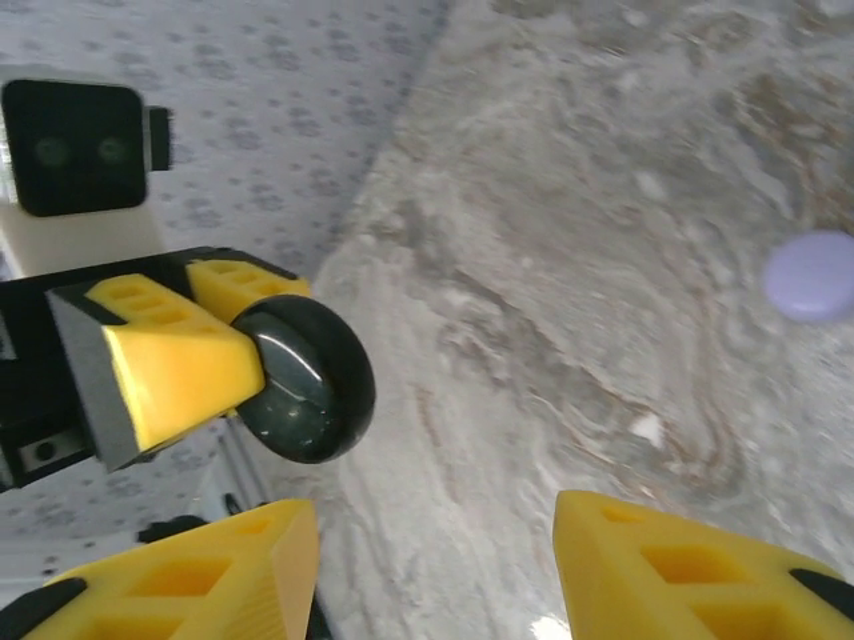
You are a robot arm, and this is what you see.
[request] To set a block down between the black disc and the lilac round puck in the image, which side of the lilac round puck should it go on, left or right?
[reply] left
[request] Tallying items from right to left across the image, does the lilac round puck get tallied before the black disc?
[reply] yes
